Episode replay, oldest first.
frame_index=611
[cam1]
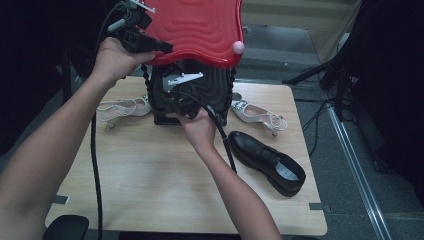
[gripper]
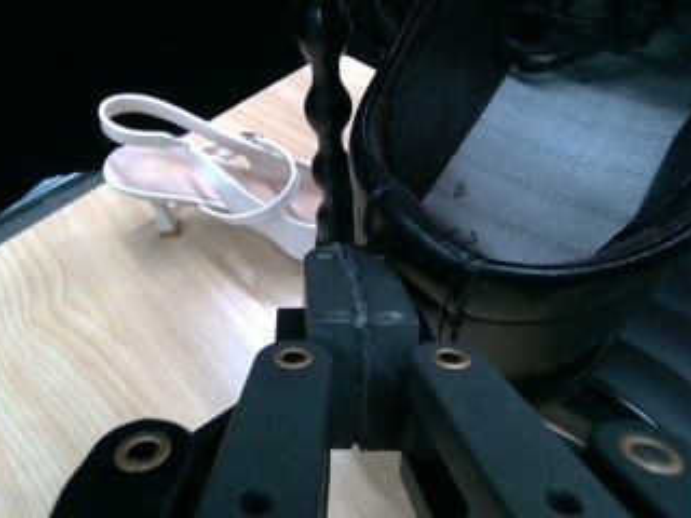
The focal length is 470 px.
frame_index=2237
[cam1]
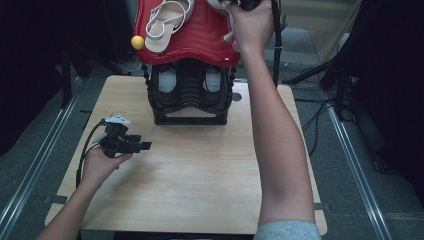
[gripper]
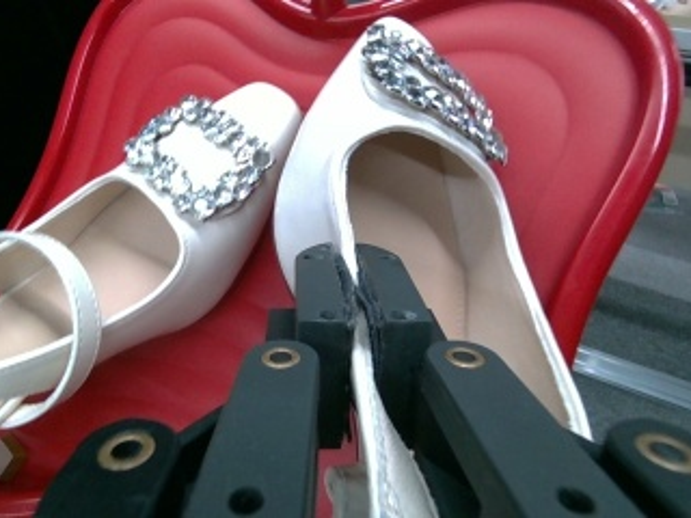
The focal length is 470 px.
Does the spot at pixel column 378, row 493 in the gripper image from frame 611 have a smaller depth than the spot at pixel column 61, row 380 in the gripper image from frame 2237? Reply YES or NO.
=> NO.
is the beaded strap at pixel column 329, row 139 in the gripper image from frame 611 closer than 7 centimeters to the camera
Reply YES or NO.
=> NO.
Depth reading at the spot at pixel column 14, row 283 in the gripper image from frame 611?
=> 33.0 centimeters.
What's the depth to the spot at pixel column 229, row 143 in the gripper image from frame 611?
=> 32.1 centimeters.
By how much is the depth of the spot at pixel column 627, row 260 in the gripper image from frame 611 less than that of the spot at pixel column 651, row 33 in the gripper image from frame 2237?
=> 9.2 centimeters.
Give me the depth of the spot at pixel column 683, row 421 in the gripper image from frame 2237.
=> 121.5 centimeters.
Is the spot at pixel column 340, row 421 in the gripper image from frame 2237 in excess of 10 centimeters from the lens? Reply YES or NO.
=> NO.
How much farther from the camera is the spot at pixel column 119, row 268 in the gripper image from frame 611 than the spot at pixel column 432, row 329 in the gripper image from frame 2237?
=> 25.2 centimeters.
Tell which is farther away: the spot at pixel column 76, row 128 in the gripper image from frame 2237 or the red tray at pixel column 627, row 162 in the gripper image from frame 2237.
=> The spot at pixel column 76, row 128 in the gripper image from frame 2237.
